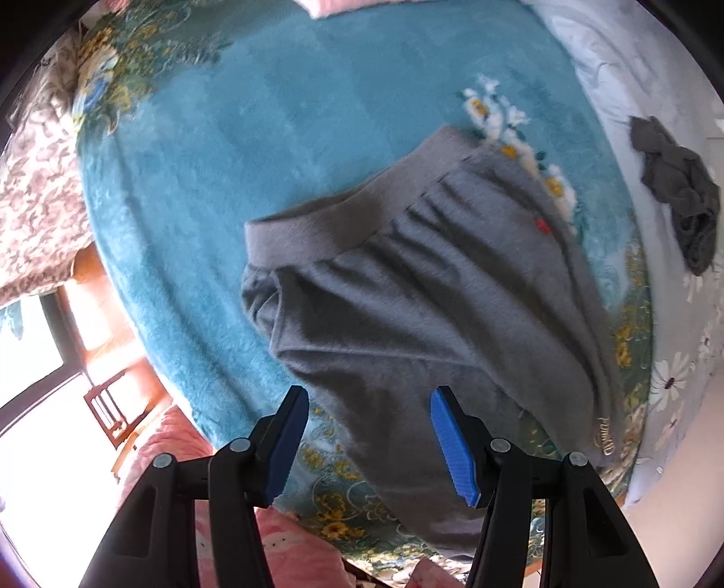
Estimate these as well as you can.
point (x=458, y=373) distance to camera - 0.298 m
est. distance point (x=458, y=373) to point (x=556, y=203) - 0.258 m
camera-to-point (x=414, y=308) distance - 0.266 m
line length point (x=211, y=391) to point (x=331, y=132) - 0.334 m
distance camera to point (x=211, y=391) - 0.300 m
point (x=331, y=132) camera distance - 0.247 m
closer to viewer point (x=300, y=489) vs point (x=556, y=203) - point (x=556, y=203)
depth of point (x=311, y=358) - 0.279 m
